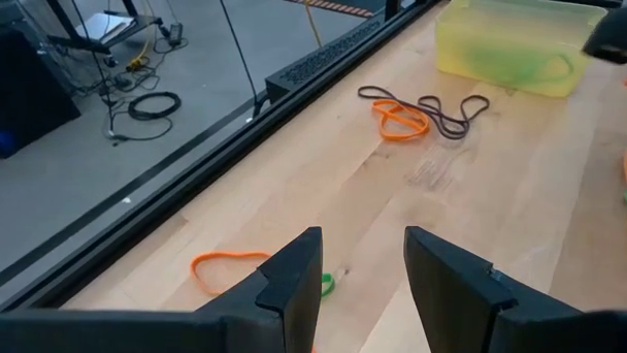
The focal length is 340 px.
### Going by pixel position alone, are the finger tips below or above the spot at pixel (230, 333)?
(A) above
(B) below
(A) above

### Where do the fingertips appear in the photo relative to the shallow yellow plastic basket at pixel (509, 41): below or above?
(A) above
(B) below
(B) below

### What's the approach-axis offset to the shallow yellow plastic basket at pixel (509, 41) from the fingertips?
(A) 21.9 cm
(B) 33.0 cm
(B) 33.0 cm

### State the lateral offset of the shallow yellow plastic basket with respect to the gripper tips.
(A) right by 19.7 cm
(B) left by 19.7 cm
(A) right by 19.7 cm

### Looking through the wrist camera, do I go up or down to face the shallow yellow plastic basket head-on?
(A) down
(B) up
(B) up

